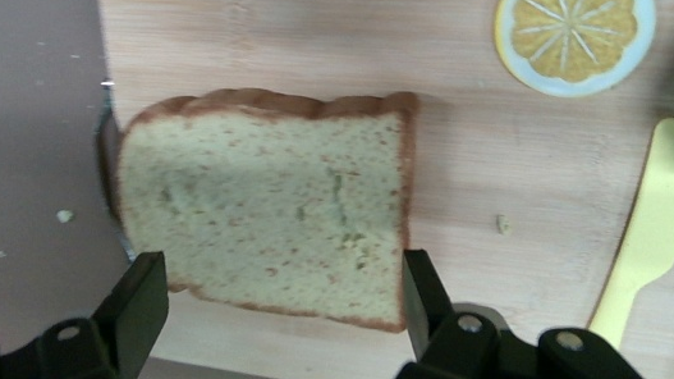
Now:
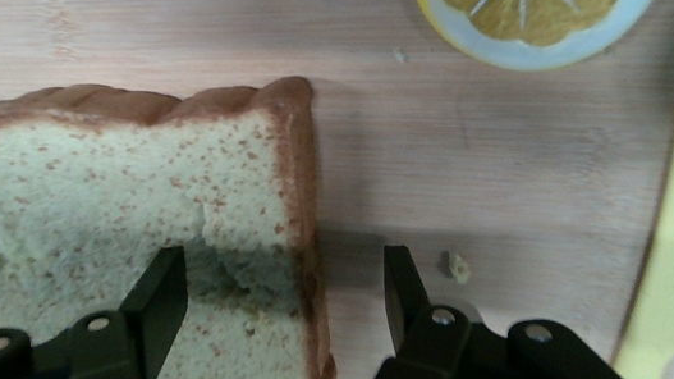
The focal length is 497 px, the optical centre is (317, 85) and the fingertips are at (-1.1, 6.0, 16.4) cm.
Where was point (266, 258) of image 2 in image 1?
[381, 212]
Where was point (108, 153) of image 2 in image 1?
[278, 136]
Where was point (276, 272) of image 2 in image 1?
[386, 222]
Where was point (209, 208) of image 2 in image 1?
[346, 177]
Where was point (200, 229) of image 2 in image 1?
[336, 192]
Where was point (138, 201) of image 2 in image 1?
[294, 171]
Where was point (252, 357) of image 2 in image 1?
[359, 284]
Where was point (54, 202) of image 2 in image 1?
[229, 170]
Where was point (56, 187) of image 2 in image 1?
[233, 159]
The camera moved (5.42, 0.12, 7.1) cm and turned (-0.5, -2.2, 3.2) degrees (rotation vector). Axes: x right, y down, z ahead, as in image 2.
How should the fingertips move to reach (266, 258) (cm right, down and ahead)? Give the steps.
In image 1: (381, 212)
Lens distortion: small
Corrected for the turn = (381, 212) rotated by (0.5, 2.2, -3.2) degrees = (407, 204)
Disparity in x = 407 − 266 = 141 px
Pixels from centre = 407 − 317 = 90 px
Depth = (focal length × move right − pixels from centre × move ahead) / disparity = (497 × 5.42 − 90 × 7.1) / 141 = (2693.74 − 639) / 141 = 2054.74 / 141 = 14.6 cm
Right of the camera = (x − centre x) × depth / focal length = (266 − 317) × 14.6 / 497 = -1.5 cm
Down from the camera = (y − centre y) × depth / focal length = (258 − 85) × 14.6 / 497 = 5.1 cm
From the fingertips = (right, down, depth) − fingertips = (-1.5, 5.1, 14.6) − (-1.1, 6.0, 16.4) = (-0.4, -0.9, -1.8) cm
Is that point where the fingertips would close? maybe
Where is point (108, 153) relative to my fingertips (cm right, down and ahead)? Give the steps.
In image 1: (278, 136)
Lens distortion: small
Corrected for the turn = (278, 136) rotated by (0.5, 2.2, -3.2) degrees = (300, 133)
Disparity in x = 300 − 108 = 192 px
Pixels from centre = 300 − 317 = -17 px
Depth = (focal length × move right − pixels from centre × move ahead) / disparity = (497 × 5.42 − (-17) × 7.1) / 192 = (2693.74 − (-120.7)) / 192 = 2814.44 / 192 = 14.7 cm
Right of the camera = (x − centre x) × depth / focal length = (108 − 317) × 14.7 / 497 = -6.2 cm
Down from the camera = (y − centre y) × depth / focal length = (153 − 85) × 14.7 / 497 = 2.0 cm
From the fingertips = (right, down, depth) − fingertips = (-6.2, 2.0, 14.7) − (-1.1, 6.0, 16.4) = (-5.1, -4.0, -1.7) cm
Is that point where the fingertips would close? no
